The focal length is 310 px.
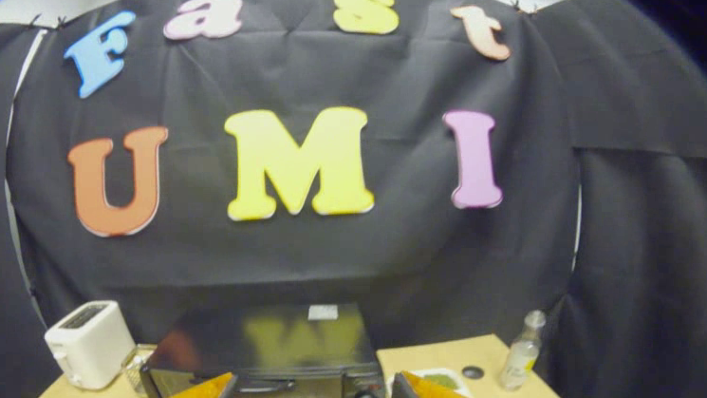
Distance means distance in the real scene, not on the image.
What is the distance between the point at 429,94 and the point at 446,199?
329 millimetres

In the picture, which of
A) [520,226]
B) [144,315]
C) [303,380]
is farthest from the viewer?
[520,226]

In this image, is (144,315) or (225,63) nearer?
(144,315)

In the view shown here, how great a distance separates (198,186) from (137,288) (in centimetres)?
34.2

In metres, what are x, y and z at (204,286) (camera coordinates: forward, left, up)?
(0.640, 0.356, -0.229)

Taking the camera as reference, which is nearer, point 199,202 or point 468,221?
point 199,202

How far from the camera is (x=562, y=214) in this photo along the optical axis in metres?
0.811

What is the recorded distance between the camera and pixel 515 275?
80.4 cm

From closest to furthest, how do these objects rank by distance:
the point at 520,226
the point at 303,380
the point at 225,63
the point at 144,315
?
the point at 303,380
the point at 144,315
the point at 225,63
the point at 520,226

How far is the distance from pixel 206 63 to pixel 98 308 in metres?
0.779

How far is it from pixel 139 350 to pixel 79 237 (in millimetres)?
391

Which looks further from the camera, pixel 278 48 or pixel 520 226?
pixel 520 226

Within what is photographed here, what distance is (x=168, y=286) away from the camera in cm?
62.0

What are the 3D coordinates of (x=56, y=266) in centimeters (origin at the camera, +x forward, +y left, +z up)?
(52.6, 82.8, -15.5)

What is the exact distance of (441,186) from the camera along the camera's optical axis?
0.763 metres

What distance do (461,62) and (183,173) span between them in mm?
841

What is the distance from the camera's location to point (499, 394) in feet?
1.420

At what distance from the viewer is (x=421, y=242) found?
2.471 ft

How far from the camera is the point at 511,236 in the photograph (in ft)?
2.626

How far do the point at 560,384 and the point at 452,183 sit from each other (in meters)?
0.843

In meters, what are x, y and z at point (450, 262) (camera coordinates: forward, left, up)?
(0.773, -0.262, -0.183)

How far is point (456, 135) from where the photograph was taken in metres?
0.765

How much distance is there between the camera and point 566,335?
28.37 inches
